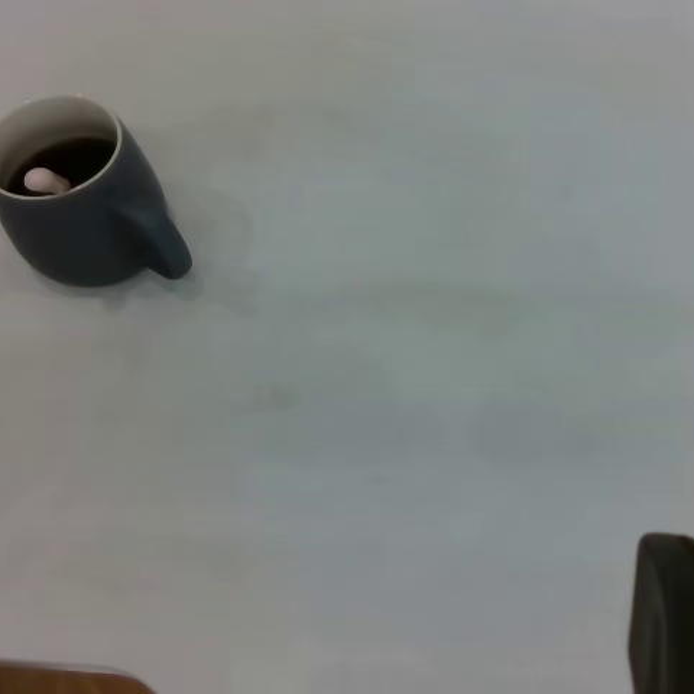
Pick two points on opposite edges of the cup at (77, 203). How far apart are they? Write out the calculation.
Real size ≈ 9.3 cm
Edge pixels: (8, 238), (151, 167)
Size in pixels = sqrt((151 - 8)^2 + (238 - 167)^2) = 160 px
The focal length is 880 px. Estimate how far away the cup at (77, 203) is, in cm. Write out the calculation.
Depth = focal length * real size / size in pixels = 880 * 9.3 / 160 = 51.2 cm
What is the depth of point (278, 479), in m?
0.50
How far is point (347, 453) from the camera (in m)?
0.51
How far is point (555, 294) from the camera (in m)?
0.56
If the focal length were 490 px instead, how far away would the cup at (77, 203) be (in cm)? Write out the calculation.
Depth = focal length * real size / size in pixels = 490 * 9.3 / 160 = 28.5 cm
